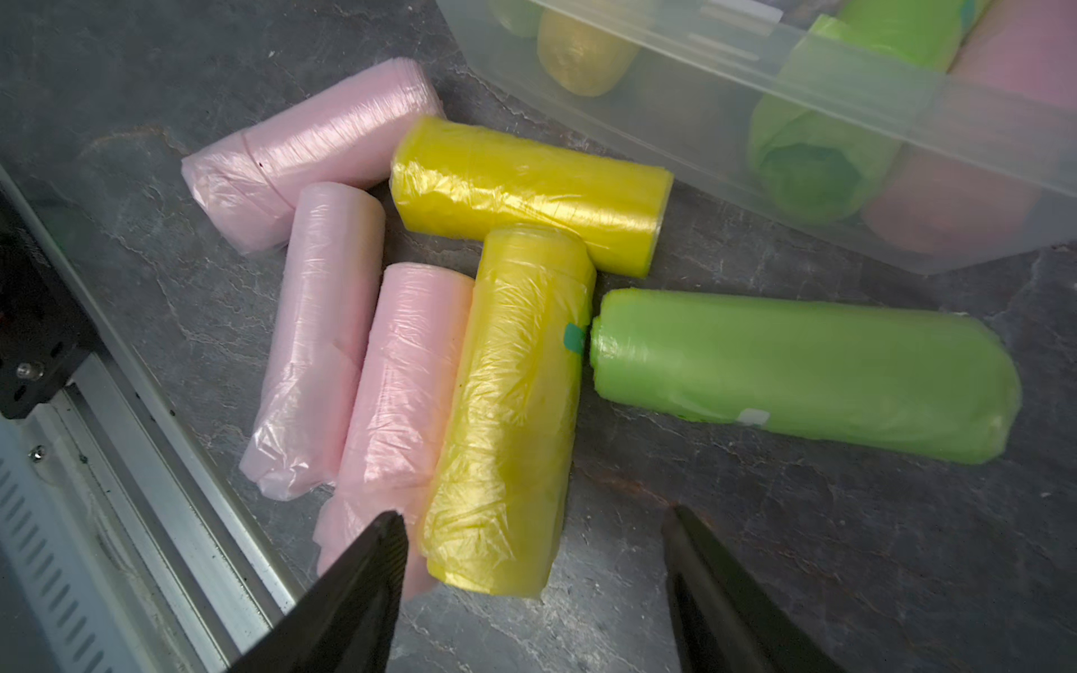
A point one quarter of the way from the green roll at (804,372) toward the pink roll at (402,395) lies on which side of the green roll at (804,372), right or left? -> Left.
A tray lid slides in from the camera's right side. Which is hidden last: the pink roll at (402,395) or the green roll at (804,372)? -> The pink roll.
